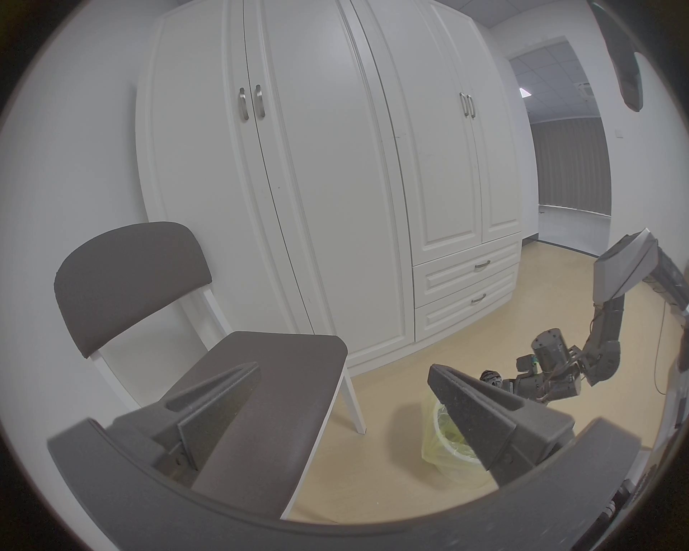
Q1. What's the depth to the spot at pixel [244, 292] in meters? Just the number.
A1. 0.528

Q2. I want the one farther from the camera, the spot at pixel [462, 146] or the spot at pixel [218, 219].
A2. spot at pixel [462, 146]

Q3. How much further from the camera does the spot at pixel [452, 287] appear to be than the spot at pixel [215, 326] in meters? Just the number.
A3. 0.206

